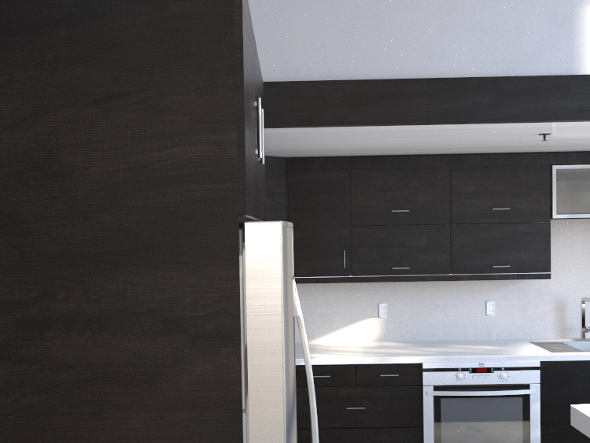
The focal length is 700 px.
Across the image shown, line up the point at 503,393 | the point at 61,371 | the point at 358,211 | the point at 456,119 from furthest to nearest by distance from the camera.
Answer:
the point at 358,211 > the point at 503,393 > the point at 456,119 > the point at 61,371

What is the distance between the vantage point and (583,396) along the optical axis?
470cm

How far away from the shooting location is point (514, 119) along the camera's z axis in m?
3.03

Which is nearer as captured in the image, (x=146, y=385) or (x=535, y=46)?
(x=146, y=385)

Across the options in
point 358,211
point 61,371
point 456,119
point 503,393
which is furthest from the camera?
point 358,211

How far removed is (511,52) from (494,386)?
247 cm

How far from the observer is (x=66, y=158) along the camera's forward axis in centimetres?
112

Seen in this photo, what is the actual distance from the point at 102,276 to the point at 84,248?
0.18 ft

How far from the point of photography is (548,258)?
5.05 metres

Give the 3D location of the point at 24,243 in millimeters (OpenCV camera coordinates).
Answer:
(-436, 35, 1115)

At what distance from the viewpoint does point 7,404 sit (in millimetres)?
1112

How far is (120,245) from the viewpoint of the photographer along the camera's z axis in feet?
3.66

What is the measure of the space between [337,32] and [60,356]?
2.27 meters

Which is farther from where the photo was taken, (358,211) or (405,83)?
(358,211)

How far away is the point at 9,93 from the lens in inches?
44.1

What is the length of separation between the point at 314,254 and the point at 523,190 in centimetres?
157

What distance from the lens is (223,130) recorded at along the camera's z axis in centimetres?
112

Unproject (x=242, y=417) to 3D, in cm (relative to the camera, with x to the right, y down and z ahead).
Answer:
(-8, 32, 112)

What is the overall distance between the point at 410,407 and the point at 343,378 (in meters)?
0.50

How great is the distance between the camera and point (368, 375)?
4691 millimetres

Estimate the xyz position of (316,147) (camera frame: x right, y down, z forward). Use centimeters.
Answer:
(14, -47, 451)

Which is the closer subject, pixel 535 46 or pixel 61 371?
pixel 61 371

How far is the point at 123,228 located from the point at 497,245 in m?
4.30
